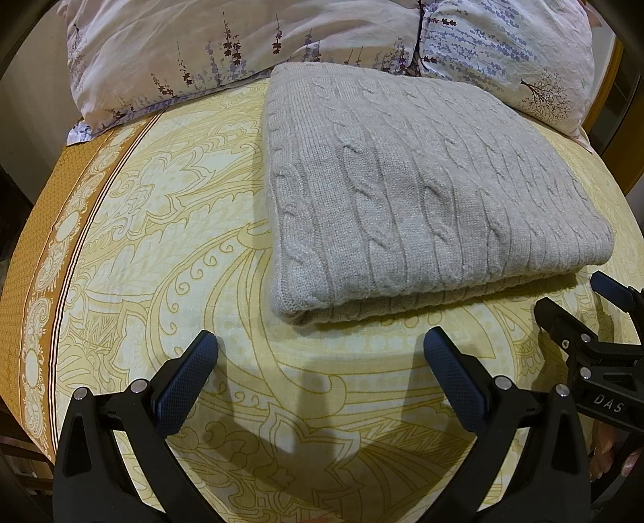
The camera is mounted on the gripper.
[request] Which of the point at (248, 454) and the point at (266, 255) is at the greater distance from the camera?
[reply] point at (266, 255)
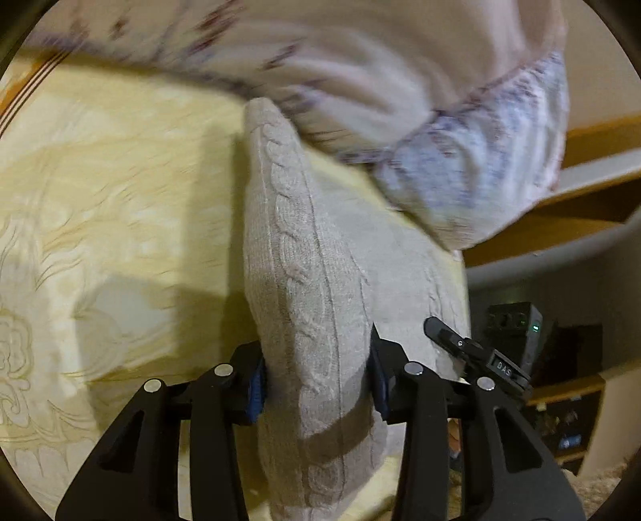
[request] Which of the point at (181, 164) and the point at (373, 173) is at the greater distance from the camera?
[reply] point at (373, 173)
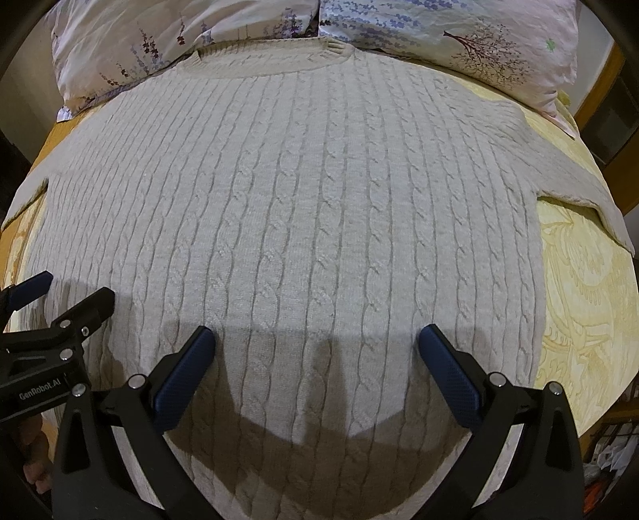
[request] Which of the point at (232, 133) and the point at (254, 389) is at the greater distance from the camera?
[reply] point at (232, 133)
